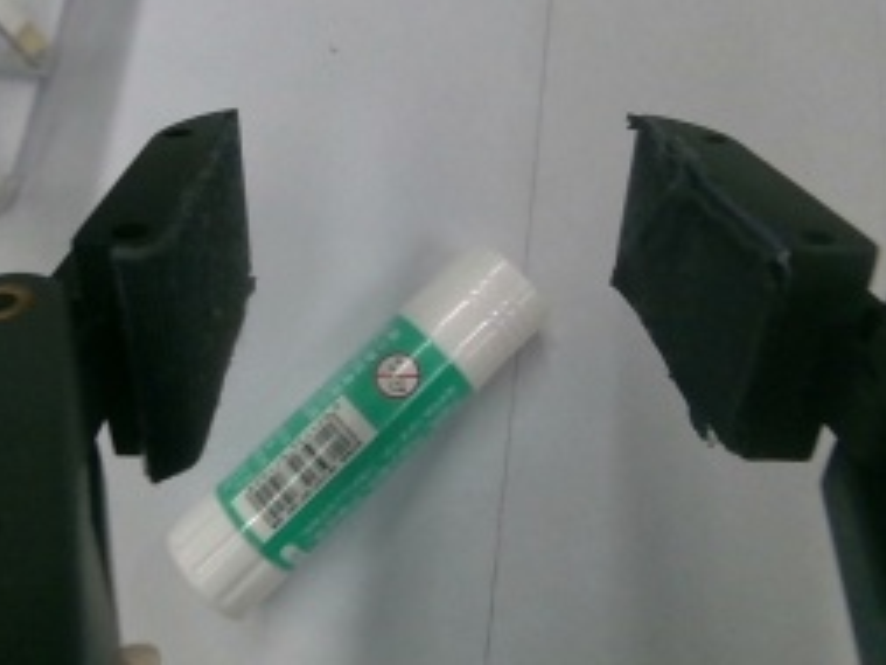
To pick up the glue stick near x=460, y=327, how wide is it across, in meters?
0.02 metres
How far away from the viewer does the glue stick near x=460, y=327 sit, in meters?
0.17 metres
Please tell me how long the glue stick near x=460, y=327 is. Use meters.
0.10 metres
